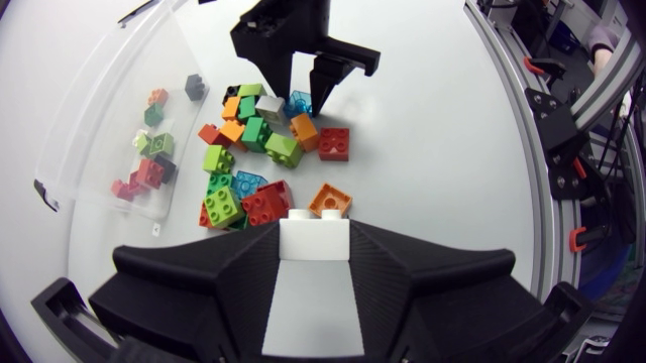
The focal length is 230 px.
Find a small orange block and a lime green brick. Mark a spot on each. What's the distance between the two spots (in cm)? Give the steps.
Small orange block: at (301, 127), depth: about 24.1 cm
Lime green brick: at (284, 150), depth: about 23.4 cm
Offset in the image plane: about 3.0 cm
Depth offset = 24.1 - 23.4 = 0.7 cm
Total distance = sqrt(offset in the image plane^2 + depth offset^2) = sqrt(3.0^2 + 0.7^2) = 3.1 cm
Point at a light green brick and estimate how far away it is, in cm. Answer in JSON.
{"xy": [218, 157], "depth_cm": 24.5}
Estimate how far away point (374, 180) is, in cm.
23.7
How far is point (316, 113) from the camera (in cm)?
26.3
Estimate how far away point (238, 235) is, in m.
0.073
